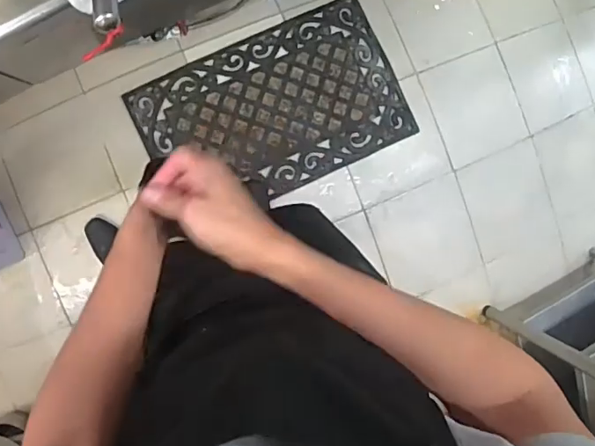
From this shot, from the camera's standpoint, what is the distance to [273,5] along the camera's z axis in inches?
57.00

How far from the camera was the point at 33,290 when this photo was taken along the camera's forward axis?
1.475m

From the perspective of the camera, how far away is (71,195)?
1.447m

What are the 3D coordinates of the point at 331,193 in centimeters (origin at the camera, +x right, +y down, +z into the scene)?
(9.8, -8.3, 154.3)

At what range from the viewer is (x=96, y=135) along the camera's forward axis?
4.716 feet

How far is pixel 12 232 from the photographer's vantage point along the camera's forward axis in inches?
54.81

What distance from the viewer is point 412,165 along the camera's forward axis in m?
1.585

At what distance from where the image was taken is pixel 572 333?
1492 mm

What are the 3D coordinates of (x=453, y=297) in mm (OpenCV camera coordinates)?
(490, 230, 1629)

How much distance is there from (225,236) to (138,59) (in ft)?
3.697

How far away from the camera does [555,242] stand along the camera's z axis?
1.676 meters

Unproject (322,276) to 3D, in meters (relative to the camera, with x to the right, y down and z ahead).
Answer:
(0.022, 0.045, 0.461)

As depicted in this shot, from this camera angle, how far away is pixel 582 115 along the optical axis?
1658 mm

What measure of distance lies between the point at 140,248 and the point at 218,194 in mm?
104
